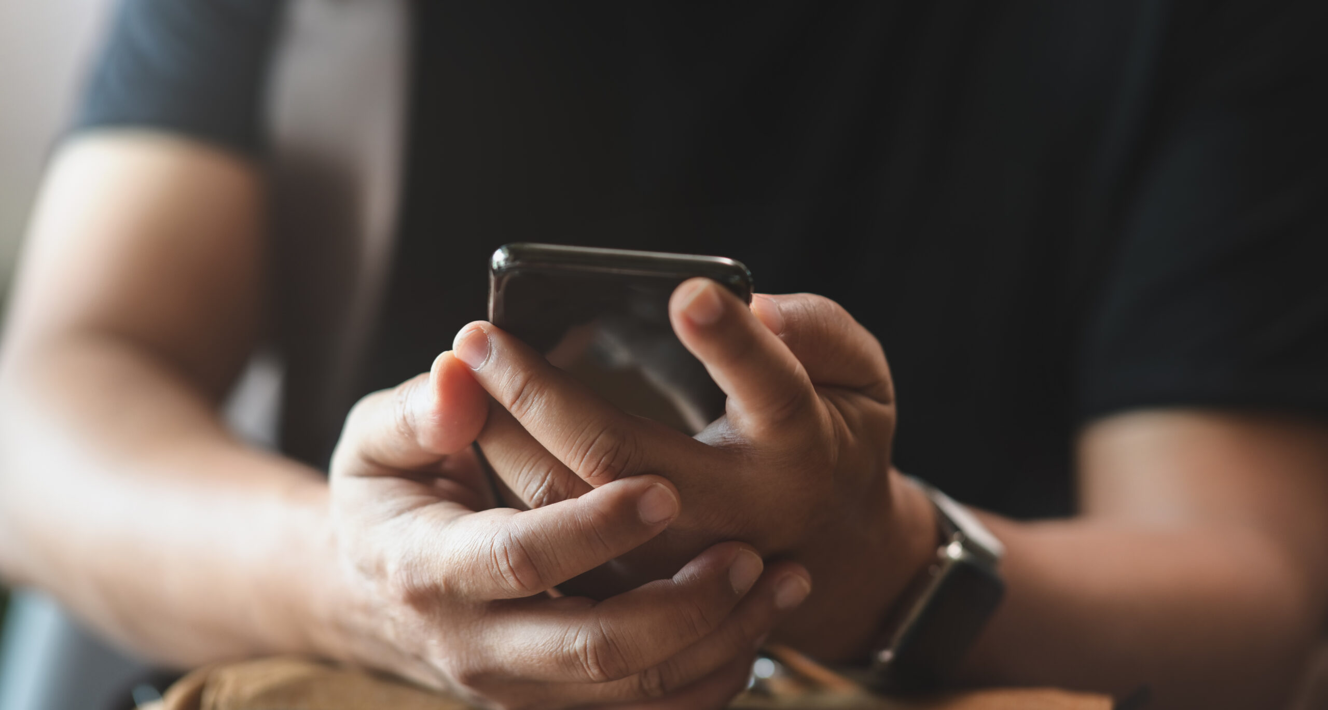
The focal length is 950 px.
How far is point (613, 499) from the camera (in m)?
0.268
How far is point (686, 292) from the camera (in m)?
0.237
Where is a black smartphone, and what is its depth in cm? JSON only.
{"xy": [611, 321], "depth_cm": 26.3}
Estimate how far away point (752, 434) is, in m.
0.276
